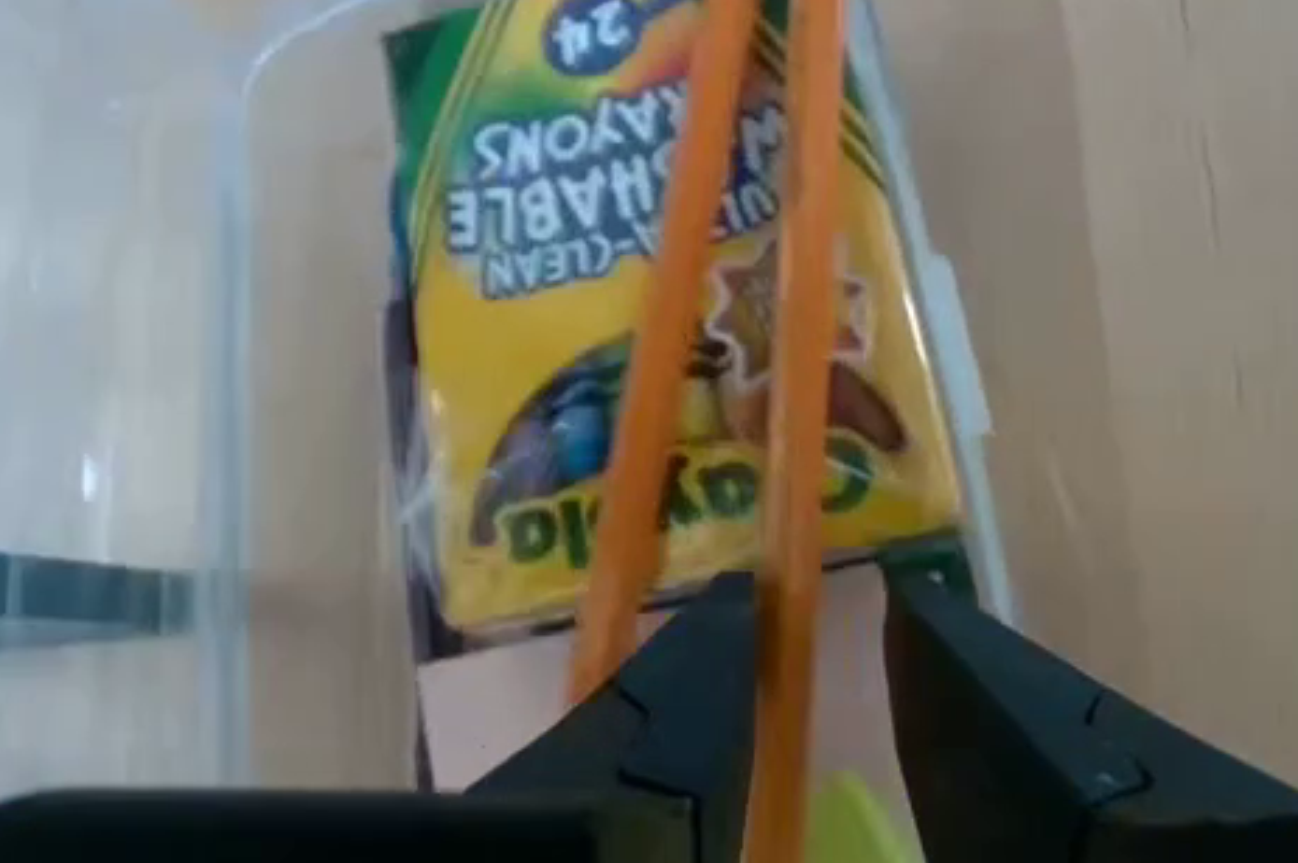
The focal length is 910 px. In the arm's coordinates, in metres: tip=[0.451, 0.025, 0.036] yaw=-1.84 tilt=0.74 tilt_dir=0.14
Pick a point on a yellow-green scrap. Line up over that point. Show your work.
Yellow-green scrap: at (873, 853)
Going straight down, the gripper lands at: (801, 612)
Offset right in the image ≈ 0.006 m
Offset up in the image ≈ -0.028 m
Image right, in the arm's axes = (cos(yaw), sin(yaw)) = (cos(-1.84), sin(-1.84)) = (-0.266, -0.964)
Image up, in the arm's axes = (-sin(yaw), cos(yaw)) = (0.964, -0.266)
Move = offset right × image right + offset up × image up = 0.006 × (-0.266, -0.964) + (-0.028) × (0.964, -0.266) = (-0.029, 0.002) m
Target = tip + move = (0.451, 0.025) + (-0.029, 0.002) = (0.422, 0.027) m
Distance to move = √((-0.029)² + 0.002²) = 0.029 m
Lined up before the move (within 0.02 m)? 0.029 ≥ 0.02, so no
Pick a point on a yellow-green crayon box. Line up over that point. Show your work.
Yellow-green crayon box: at (542, 326)
Going straight down, the gripper lands at: (801, 612)
Offset right in the image ≈ -0.035 m
Offset up in the image ≈ 0.042 m
Image right, in the arm's axes = (cos(yaw), sin(yaw)) = (cos(-1.84), sin(-1.84)) = (-0.266, -0.964)
Image up, in the arm's axes = (-sin(yaw), cos(yaw)) = (0.964, -0.266)
Move = offset right × image right + offset up × image up = -0.035 × (-0.266, -0.964) + 0.042 × (0.964, -0.266) = (0.050, 0.023) m
Target = tip + move = (0.451, 0.025) + (0.050, 0.023) = (0.501, 0.048) m
Distance to move = √(0.050² + 0.023²) = 0.055 m
Lined up before the move (within 0.02 m)? 0.055 ≥ 0.02, so no
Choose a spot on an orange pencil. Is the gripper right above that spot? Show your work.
Orange pencil: at (640, 472)
Going straight down, the gripper lands at: (801, 612)
Offset right in the image ≈ -0.019 m
Offset up in the image ≈ 0.019 m
Image right, in the arm's axes = (cos(yaw), sin(yaw)) = (cos(-1.84), sin(-1.84)) = (-0.266, -0.964)
Image up, in the arm's axes = (-sin(yaw), cos(yaw)) = (0.964, -0.266)
Move = offset right × image right + offset up × image up = -0.019 × (-0.266, -0.964) + 0.019 × (0.964, -0.266) = (0.023, 0.013) m
Target = tip + move = (0.451, 0.025) + (0.023, 0.013) = (0.474, 0.038) m
Distance to move = √(0.023² + 0.013²) = 0.026 m
Lined up (within 0.02 m)? 0.026 ≥ 0.02, so no
